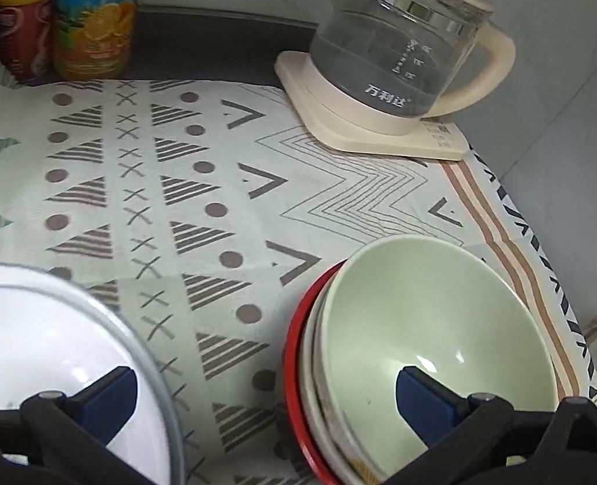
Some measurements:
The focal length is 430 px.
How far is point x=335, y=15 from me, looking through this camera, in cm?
The depth is 36.9 centimeters.

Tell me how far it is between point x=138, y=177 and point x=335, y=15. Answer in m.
They're about 0.235 meters apart.

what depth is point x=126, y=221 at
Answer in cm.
Looks like 28.7 centimeters.

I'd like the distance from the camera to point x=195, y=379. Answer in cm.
24.2 centimeters from the camera.

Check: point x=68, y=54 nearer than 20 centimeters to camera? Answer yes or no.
no

